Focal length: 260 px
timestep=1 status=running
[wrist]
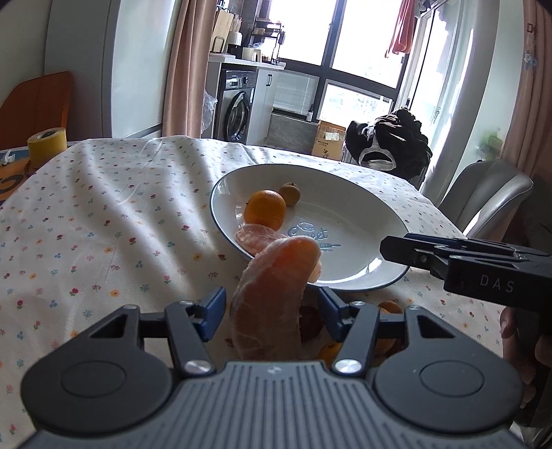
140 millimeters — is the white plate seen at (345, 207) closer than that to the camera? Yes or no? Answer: No
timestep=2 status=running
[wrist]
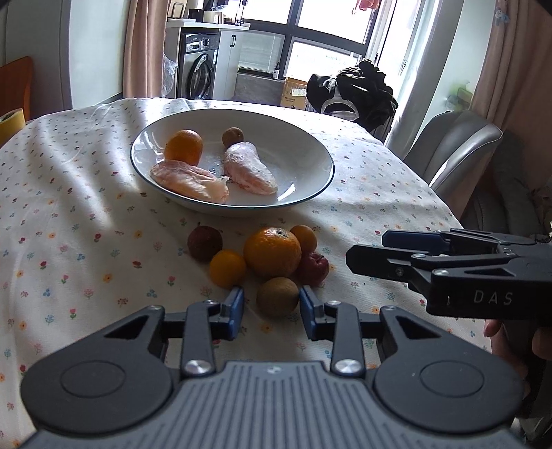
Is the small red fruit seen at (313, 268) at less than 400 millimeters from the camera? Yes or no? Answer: Yes
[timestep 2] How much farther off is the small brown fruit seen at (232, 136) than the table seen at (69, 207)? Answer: Compared with the table seen at (69, 207), the small brown fruit seen at (232, 136) is farther from the lens by 102 millimeters.
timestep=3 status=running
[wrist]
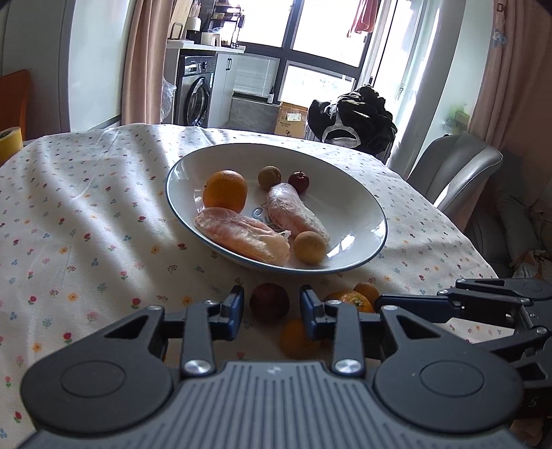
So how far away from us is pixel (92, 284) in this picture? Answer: The distance between the lens and pixel (92, 284) is 148 millimeters.
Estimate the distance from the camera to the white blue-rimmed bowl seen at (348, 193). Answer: The white blue-rimmed bowl seen at (348, 193) lies at roughly 279 millimeters from the camera.
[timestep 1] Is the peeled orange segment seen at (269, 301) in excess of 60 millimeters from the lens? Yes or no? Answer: Yes
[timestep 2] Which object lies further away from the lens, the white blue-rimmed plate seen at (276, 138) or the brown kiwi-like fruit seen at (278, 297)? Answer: Of the white blue-rimmed plate seen at (276, 138) and the brown kiwi-like fruit seen at (278, 297), the one farther from the camera is the white blue-rimmed plate.
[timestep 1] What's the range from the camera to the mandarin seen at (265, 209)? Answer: The picture puts the mandarin seen at (265, 209) at a depth of 233 millimeters.
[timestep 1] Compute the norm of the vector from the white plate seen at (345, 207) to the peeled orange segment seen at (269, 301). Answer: The Euclidean distance from the white plate seen at (345, 207) to the peeled orange segment seen at (269, 301) measures 218 millimeters.
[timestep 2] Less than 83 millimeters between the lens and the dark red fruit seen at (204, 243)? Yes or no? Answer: No
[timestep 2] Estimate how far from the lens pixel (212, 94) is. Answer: The camera sees pixel (212, 94) at a depth of 1932 millimeters.
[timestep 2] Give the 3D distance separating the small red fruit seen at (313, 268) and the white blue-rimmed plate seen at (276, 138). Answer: The white blue-rimmed plate seen at (276, 138) lies at a distance from the small red fruit seen at (313, 268) of about 195 millimeters.
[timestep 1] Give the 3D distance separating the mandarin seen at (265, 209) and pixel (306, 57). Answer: The actual distance between the mandarin seen at (265, 209) and pixel (306, 57) is close to 2803 millimeters.
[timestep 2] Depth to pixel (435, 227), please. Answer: Along the camera's viewing axis, pixel (435, 227) is 283 millimeters out.
